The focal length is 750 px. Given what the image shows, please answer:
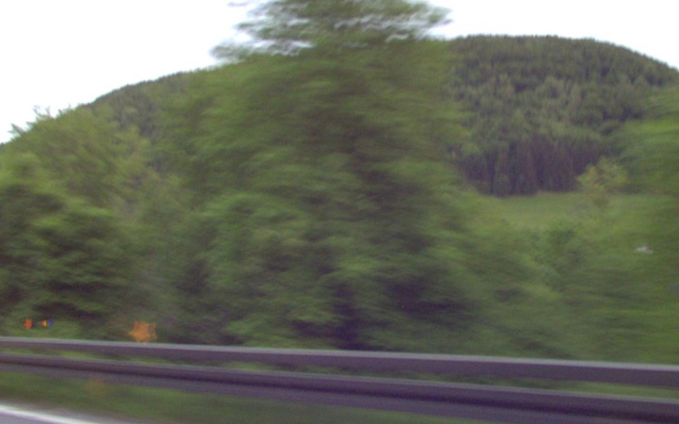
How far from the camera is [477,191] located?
1133 inches

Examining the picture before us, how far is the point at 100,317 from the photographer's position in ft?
78.2

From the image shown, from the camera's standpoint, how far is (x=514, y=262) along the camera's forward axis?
32.2 meters

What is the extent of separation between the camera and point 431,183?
2497 centimetres

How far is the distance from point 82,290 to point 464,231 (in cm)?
1376

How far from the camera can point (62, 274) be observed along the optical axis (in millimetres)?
23212

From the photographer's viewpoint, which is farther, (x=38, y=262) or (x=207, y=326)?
(x=207, y=326)

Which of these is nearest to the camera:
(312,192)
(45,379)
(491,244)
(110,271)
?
(45,379)

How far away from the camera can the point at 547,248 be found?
7379cm

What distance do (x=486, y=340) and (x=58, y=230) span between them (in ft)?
45.9

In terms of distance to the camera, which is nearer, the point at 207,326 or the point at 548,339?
the point at 548,339

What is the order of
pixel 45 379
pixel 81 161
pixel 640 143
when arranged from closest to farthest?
1. pixel 45 379
2. pixel 640 143
3. pixel 81 161

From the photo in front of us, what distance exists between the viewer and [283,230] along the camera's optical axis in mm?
26139

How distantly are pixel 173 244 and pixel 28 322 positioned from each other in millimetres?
7028

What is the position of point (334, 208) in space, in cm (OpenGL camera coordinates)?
(-18, 10, -2783)

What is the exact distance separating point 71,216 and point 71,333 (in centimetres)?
352

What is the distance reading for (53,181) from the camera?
26.1m

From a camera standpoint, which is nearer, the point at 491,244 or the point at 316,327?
the point at 316,327

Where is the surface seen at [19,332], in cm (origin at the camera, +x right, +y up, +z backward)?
(-1000, -364, -2327)

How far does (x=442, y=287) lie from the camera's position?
83.3 ft

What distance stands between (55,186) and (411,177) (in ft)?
38.9

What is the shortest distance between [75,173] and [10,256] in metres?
39.3

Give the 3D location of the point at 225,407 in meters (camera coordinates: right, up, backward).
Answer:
(-1.43, -2.38, -9.29)
